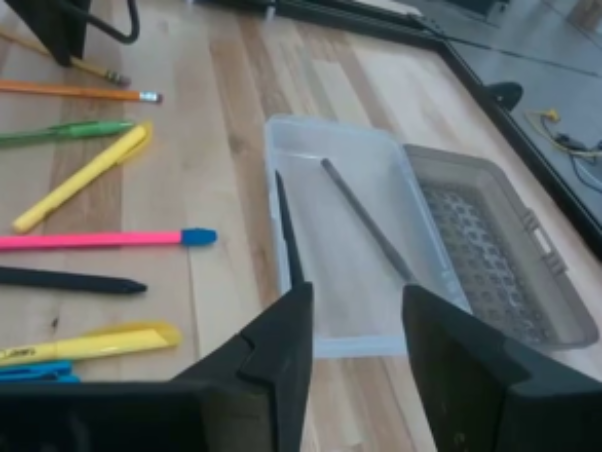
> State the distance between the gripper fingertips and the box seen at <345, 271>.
About 21.0 centimetres from the box seen at <345, 271>.
